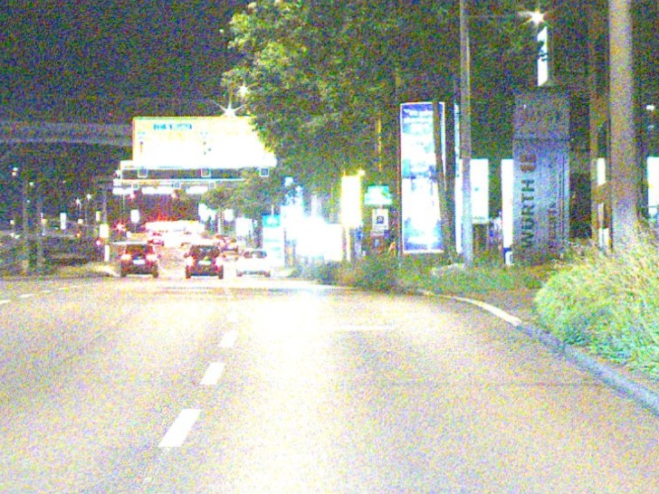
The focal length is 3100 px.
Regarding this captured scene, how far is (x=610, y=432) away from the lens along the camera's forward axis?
65.2 ft

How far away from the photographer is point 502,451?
59.9ft

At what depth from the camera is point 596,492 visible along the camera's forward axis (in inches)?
619

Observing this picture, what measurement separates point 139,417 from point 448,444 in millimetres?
2954

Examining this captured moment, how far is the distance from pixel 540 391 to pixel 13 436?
6.10 m

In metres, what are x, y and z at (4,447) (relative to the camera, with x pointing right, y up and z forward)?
(-1.92, -1.18, 18.41)

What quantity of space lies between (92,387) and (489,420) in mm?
4275

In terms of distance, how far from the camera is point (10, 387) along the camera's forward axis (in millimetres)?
23956

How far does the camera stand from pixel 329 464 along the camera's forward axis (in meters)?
17.3

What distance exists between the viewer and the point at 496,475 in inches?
658

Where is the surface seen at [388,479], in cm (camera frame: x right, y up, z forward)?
(31, -122, 1638)

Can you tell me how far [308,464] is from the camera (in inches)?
684

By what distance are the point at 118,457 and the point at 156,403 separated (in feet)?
13.6

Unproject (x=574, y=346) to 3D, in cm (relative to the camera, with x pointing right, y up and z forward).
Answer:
(240, -97, 3031)

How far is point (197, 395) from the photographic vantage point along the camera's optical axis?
23.0 meters

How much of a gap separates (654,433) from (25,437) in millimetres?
3974

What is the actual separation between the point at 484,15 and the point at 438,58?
1430 millimetres

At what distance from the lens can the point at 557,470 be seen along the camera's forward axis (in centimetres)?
1697
